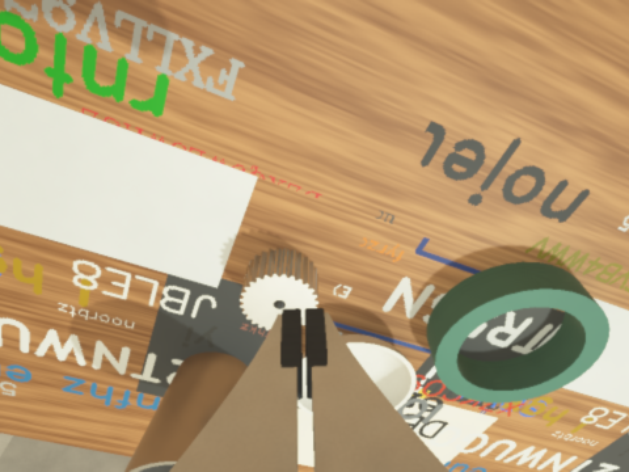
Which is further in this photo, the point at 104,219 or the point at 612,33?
the point at 104,219

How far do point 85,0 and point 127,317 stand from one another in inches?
7.02

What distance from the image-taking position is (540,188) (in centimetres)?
21.1

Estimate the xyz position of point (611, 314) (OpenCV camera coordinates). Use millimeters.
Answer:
(192, 50, 262)

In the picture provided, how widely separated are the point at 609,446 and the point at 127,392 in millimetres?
405

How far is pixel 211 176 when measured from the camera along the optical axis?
0.678 feet

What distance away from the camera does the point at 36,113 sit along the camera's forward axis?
18.9 cm

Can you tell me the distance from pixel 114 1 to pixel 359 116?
11.0 centimetres

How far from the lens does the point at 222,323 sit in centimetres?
26.5

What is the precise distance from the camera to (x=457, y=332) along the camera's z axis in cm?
23.7

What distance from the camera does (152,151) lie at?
0.199m

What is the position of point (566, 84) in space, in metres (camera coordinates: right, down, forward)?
(0.113, -0.068, 0.182)

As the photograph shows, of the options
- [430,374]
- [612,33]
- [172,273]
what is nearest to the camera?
[612,33]

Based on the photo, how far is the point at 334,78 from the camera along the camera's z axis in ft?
0.591

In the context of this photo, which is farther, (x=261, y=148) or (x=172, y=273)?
(x=172, y=273)

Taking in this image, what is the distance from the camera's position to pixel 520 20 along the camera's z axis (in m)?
0.167
